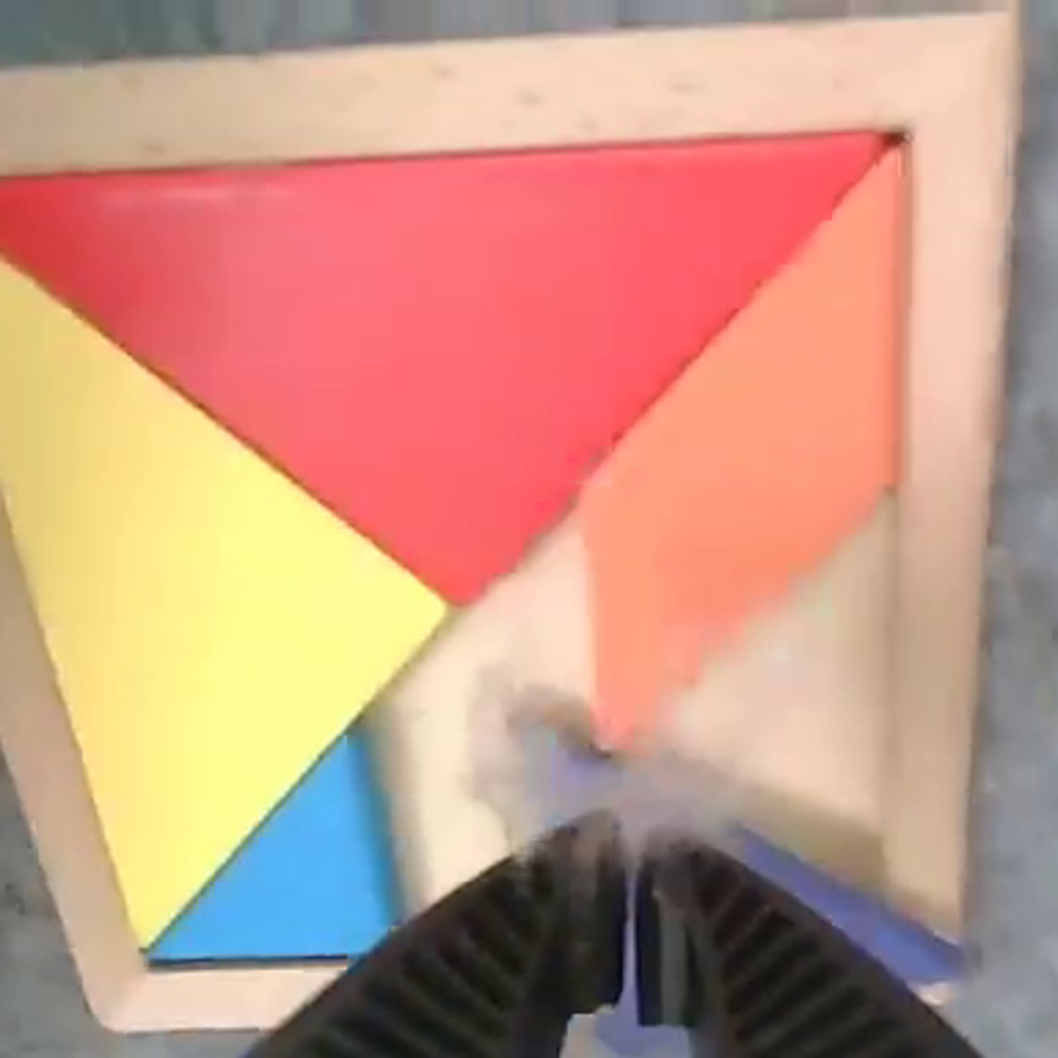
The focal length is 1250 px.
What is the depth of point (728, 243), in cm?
13.8
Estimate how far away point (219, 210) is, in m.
0.139
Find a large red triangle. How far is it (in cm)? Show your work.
Position in the image: (433, 332)
Opposite edges: (412, 157), (434, 589)
Size in the image = sqrt((434 - 412)^2 + (589 - 157)^2) = 433 px
Actual size ≈ 5.1 cm
Distance from the camera = focal length * actual size / size in the image = 1250 * 5.1 / 433 = 14.7 cm
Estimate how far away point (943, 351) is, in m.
0.143
